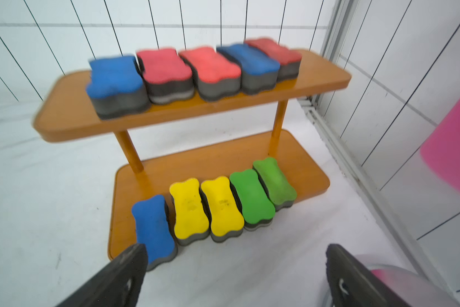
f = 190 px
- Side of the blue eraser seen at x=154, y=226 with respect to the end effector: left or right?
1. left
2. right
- 1. left
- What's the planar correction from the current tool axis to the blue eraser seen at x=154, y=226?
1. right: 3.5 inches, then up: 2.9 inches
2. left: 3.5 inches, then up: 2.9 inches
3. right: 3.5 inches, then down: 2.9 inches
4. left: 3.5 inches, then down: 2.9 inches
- 4. left: 3.5 inches, then down: 2.9 inches
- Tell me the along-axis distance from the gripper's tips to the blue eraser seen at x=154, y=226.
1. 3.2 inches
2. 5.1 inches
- 1. 3.2 inches
